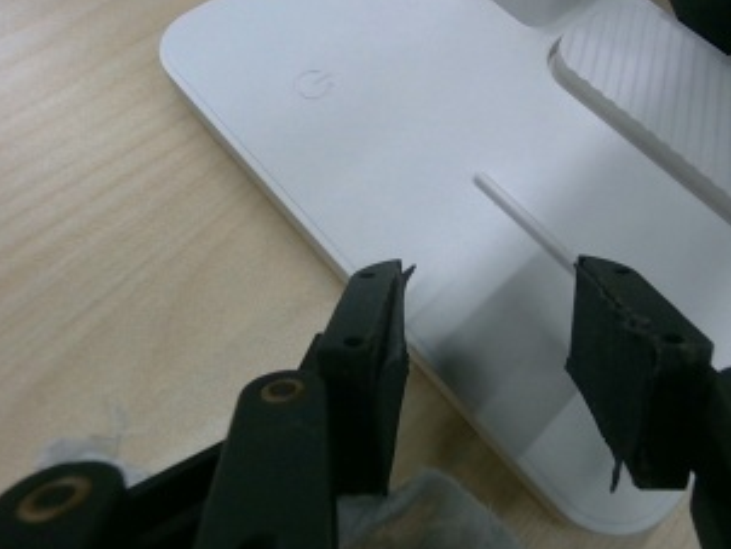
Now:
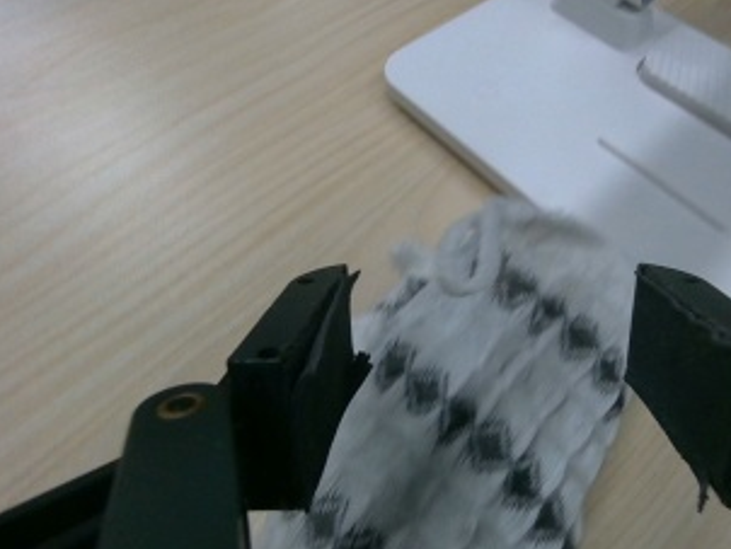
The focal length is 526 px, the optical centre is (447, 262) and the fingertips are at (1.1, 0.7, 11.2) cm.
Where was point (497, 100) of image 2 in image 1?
[324, 104]
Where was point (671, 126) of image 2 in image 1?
[593, 158]
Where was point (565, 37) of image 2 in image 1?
out of view
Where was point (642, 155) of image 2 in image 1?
[540, 206]
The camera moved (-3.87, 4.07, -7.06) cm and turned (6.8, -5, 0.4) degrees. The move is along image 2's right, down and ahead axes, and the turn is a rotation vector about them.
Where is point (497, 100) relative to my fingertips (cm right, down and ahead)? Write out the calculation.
Same point in image 1: (324, 104)
Lens distortion: small
With the camera's turn undone = (324, 104) rotated by (-6.8, 5, -0.4) degrees = (373, 173)
Shift in x = 373 - 497 = -124 px
Pixels from centre = 373 - 447 = -74 px
Depth = (focal length · move right - pixels from centre · move ahead) / shift = (526 · (-3.87) - (-74) · (-7.06)) / (-124) = (-2035.62 - 522.44) / (-124) = -2558.06 / (-124) = 20.6 cm
Right of the camera = (x - centre x) · depth / focal length = (497 - 447) · 20.6 / 526 = 2.0 cm
Down from the camera = (y - centre y) · depth / focal length = (100 - 262) · 20.6 / 526 = -6.3 cm
From the fingertips = (right, down, depth) - fingertips = (2.0, -6.3, 20.6) - (1.1, 0.7, 11.2) = (0.9, -7.0, 9.4) cm
Is that point where the fingertips would close? no
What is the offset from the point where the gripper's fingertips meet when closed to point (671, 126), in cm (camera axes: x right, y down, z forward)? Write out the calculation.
Same point in image 1: (593, 158)
Lens distortion: small
With the camera's turn undone = (593, 158) rotated by (-6.8, 5, -0.4) degrees = (640, 219)
Shift in y = 219 - 126 = 93 px
Pixels from centre = 219 - 262 = -43 px
Depth = (focal length · move down - pixels from centre · move ahead) / shift = (526 · 4.07 - (-43) · (-7.06)) / 93 = (2140.82 - 303.58) / 93 = 1837.24 / 93 = 19.8 cm
Right of the camera = (x - centre x) · depth / focal length = (671 - 447) · 19.8 / 526 = 8.4 cm
Down from the camera = (y - centre y) · depth / focal length = (126 - 262) · 19.8 / 526 = -5.1 cm
From the fingertips = (right, down, depth) - fingertips = (8.4, -5.1, 19.8) - (1.1, 0.7, 11.2) = (7.3, -5.8, 8.6) cm
Is that point where the fingertips would close? no
